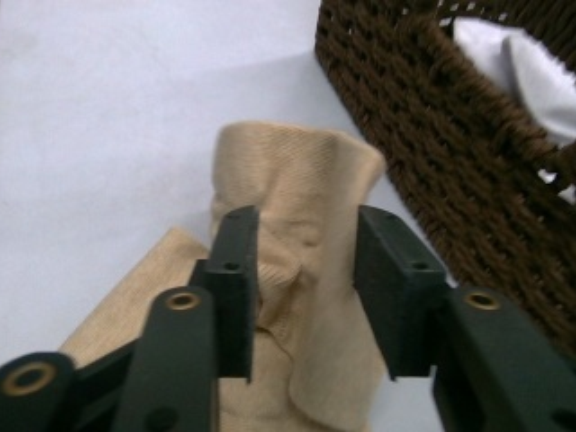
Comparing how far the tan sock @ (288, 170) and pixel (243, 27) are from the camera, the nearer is the tan sock @ (288, 170).
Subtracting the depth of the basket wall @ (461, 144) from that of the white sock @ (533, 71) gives 0.05 metres.
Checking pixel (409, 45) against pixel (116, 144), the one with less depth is pixel (409, 45).
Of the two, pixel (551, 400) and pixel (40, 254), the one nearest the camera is pixel (551, 400).
